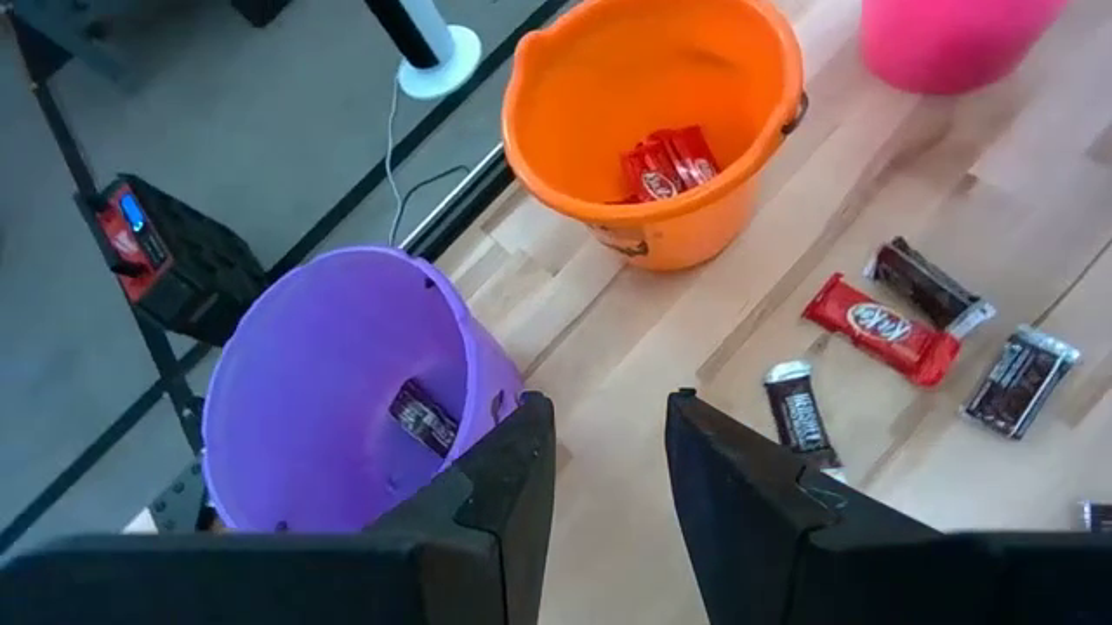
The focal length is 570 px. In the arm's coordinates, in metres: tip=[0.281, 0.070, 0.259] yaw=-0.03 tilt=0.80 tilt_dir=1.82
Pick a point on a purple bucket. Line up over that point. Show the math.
Purple bucket: pixel (360, 327)
Where the gripper would land: (700, 516)
Gap right in the image ≈ -0.213 m
Gap up in the image ≈ 0.125 m
Image right, in the arm's axes = (cos(yaw), sin(yaw)) = (cos(-0.03), sin(-0.03)) = (1.000, -0.030)
Image up, in the arm's axes = (-sin(yaw), cos(yaw)) = (0.030, 1.000)
Move = gap right × image right + gap up × image up = -0.213 × (1.000, -0.030) + 0.125 × (0.030, 1.000) = (-0.209, 0.131) m
Goal = tip + move = (0.281, 0.070) + (-0.209, 0.131) = (0.072, 0.201) m
Distance to move = √((-0.209)² + 0.131²) = 0.247 m
Lined up before moving (within 0.02 m)? 0.247 ≥ 0.02, so no
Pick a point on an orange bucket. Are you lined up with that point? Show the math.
Orange bucket: pixel (643, 66)
Where the gripper would land: (700, 516)
Gap right in the image ≈ -0.002 m
Gap up in the image ≈ 0.282 m
Image right, in the arm's axes = (cos(yaw), sin(yaw)) = (cos(-0.03), sin(-0.03)) = (1.000, -0.030)
Image up, in the arm's axes = (-sin(yaw), cos(yaw)) = (0.030, 1.000)
Move = gap right × image right + gap up × image up = -0.002 × (1.000, -0.030) + 0.282 × (0.030, 1.000) = (0.006, 0.282) m
Goal = tip + move = (0.281, 0.070) + (0.006, 0.282) = (0.287, 0.352) m
Distance to move = √(0.006² + 0.282²) = 0.282 m
Lined up (within 0.02 m)? 0.282 ≥ 0.02, so no
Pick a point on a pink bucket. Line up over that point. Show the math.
Pink bucket: pixel (944, 46)
Where the gripper would land: (700, 516)
Gap right in the image ≈ 0.185 m
Gap up in the image ≈ 0.274 m
Image right, in the arm's axes = (cos(yaw), sin(yaw)) = (cos(-0.03), sin(-0.03)) = (1.000, -0.030)
Image up, in the arm's axes = (-sin(yaw), cos(yaw)) = (0.030, 1.000)
Move = gap right × image right + gap up × image up = 0.185 × (1.000, -0.030) + 0.274 × (0.030, 1.000) = (0.193, 0.268) m
Goal = tip + move = (0.281, 0.070) + (0.193, 0.268) = (0.474, 0.338) m
Distance to move = √(0.193² + 0.268²) = 0.330 m
Lined up before moving (within 0.02 m)? 0.330 ≥ 0.02, so no
